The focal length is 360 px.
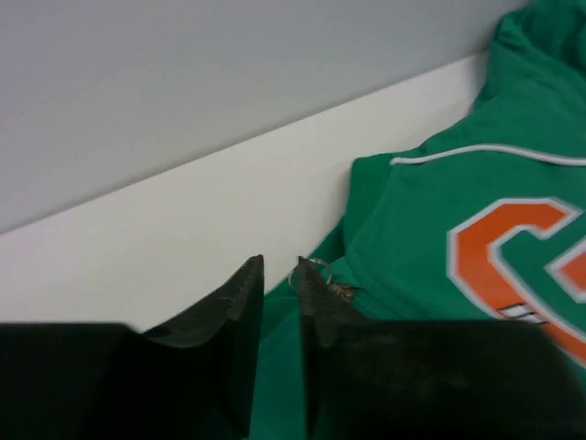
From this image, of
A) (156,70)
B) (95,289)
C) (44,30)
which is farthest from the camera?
(95,289)

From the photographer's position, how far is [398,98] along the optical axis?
10.86 inches

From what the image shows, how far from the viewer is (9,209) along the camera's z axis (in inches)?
11.67

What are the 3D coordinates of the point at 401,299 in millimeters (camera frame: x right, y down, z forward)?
(64, 48, 217)

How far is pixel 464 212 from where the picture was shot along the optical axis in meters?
0.23

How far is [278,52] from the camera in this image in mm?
243

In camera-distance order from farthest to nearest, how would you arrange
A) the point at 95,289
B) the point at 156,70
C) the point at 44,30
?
the point at 95,289, the point at 156,70, the point at 44,30

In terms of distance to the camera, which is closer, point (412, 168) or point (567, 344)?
point (567, 344)

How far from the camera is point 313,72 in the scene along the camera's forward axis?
268 millimetres

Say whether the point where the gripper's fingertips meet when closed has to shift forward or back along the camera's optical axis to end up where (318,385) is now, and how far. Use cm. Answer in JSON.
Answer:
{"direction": "back", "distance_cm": 9.6}

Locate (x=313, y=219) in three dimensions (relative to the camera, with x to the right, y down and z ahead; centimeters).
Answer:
(1.2, 0.0, 25.3)

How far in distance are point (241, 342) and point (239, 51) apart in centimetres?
20.5

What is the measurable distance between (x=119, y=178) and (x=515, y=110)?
12.40 inches

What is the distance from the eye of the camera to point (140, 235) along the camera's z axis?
0.28m

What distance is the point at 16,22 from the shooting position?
0.18 meters

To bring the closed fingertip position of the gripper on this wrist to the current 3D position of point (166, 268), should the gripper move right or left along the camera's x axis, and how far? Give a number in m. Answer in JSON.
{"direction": "left", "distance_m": 0.089}

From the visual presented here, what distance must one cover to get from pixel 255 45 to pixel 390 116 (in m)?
0.11

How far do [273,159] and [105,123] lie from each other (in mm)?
121

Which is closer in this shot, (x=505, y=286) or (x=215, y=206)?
(x=505, y=286)

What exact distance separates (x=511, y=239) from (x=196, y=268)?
210 millimetres

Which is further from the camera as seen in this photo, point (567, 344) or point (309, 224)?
point (309, 224)

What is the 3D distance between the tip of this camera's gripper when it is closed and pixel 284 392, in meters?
0.10

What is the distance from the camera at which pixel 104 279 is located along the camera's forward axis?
0.886 ft

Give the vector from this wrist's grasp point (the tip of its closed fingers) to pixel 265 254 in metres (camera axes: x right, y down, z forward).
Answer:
(-0.015, 0.005, 0.101)

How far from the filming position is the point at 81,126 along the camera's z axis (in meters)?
0.25

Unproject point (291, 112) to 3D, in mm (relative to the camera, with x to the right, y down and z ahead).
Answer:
(-4, -89, 296)

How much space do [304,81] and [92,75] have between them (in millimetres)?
143
